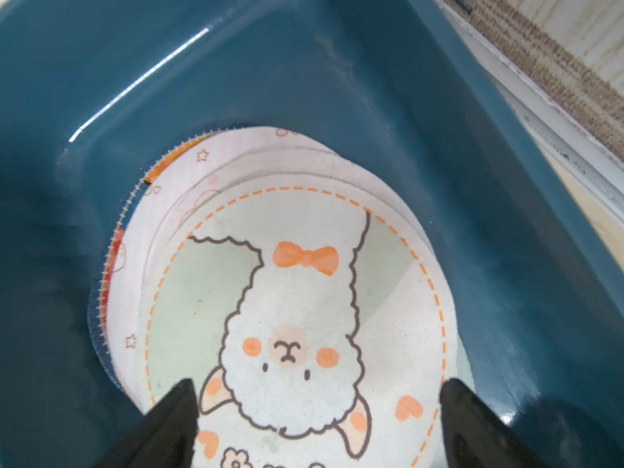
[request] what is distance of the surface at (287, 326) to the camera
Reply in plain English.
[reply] The range from the camera to the surface at (287, 326) is 16.7cm.
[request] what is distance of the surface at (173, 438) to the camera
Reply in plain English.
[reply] The range from the camera to the surface at (173, 438) is 8.2cm.
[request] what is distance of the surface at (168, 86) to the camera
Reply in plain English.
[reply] The range from the camera to the surface at (168, 86) is 20.9cm.
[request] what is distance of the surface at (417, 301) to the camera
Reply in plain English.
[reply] The range from the camera to the surface at (417, 301) is 16.0cm.
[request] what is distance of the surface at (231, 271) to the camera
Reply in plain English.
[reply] The range from the camera to the surface at (231, 271) is 17.8cm.
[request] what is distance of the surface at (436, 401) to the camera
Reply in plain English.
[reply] The range from the camera to the surface at (436, 401) is 15.8cm.
